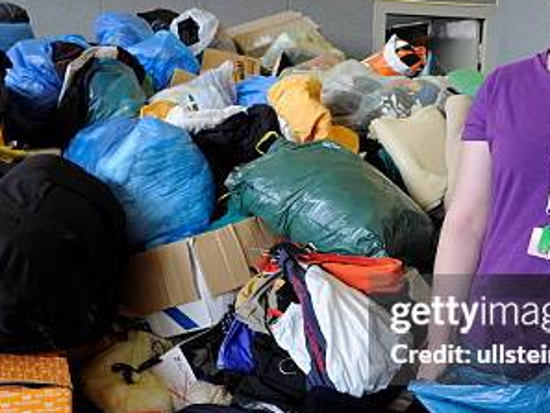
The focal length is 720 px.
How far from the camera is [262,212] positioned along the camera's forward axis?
199 centimetres

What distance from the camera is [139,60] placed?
3091 mm

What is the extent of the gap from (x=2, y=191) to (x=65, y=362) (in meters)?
0.42

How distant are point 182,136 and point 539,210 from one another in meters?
1.23

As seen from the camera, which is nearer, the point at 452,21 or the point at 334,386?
the point at 334,386

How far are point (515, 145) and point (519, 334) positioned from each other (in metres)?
0.29

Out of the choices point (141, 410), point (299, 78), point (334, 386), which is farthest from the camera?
point (299, 78)

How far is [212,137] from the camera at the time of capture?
2.31 meters

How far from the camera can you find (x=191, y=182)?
2.05 m

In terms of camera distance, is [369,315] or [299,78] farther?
[299,78]

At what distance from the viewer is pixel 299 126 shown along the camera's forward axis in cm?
233

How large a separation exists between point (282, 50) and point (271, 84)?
3.34ft

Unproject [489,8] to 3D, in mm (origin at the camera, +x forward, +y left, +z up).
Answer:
(5347, -1589, 1467)

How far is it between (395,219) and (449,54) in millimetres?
3977

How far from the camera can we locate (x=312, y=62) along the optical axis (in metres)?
3.50

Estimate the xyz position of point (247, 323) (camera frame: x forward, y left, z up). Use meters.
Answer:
(1.73, 0.07, -0.28)

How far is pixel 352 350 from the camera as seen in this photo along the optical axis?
1.54 metres

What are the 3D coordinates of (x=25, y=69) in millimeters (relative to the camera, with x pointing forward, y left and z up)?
(2582, 900, 493)

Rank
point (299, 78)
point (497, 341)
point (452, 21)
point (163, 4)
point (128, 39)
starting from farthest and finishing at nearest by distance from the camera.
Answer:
1. point (452, 21)
2. point (163, 4)
3. point (128, 39)
4. point (299, 78)
5. point (497, 341)

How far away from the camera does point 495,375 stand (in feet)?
3.69

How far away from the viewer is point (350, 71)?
9.25ft

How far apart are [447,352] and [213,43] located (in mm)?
2768

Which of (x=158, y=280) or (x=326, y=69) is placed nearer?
(x=158, y=280)
